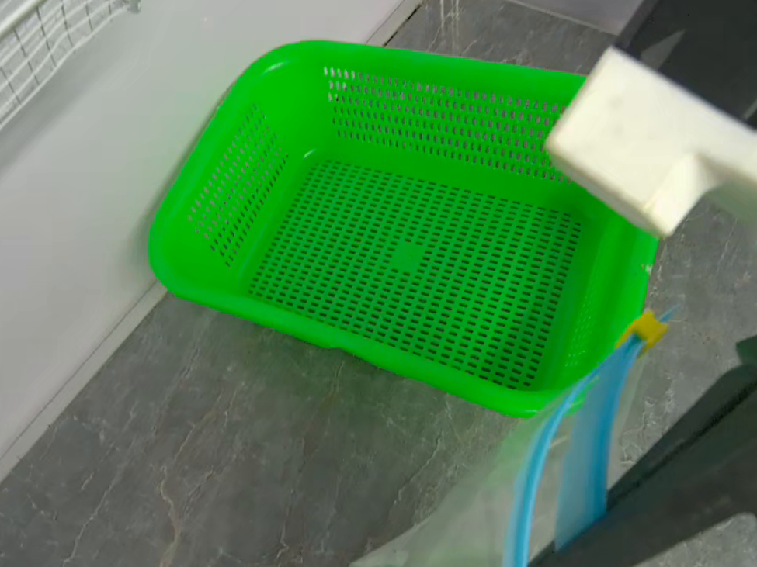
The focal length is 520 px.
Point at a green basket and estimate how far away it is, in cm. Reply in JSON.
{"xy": [373, 216], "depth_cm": 51.0}
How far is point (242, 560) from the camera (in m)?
0.414
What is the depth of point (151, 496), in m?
0.450
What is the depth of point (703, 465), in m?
0.100
